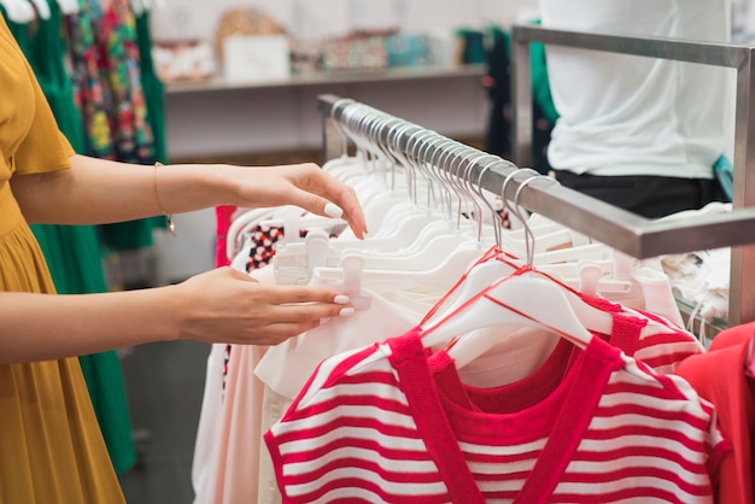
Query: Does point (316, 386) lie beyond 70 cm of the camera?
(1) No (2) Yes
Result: (2) Yes
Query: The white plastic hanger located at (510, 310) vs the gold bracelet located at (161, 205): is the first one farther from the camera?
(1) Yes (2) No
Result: (2) No
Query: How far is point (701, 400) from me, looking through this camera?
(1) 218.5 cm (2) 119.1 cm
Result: (2) 119.1 cm
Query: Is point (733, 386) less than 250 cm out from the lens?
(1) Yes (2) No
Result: (1) Yes
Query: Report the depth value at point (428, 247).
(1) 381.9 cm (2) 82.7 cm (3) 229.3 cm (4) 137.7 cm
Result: (4) 137.7 cm
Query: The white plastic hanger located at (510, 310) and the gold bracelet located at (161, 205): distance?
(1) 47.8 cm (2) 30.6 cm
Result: (1) 47.8 cm
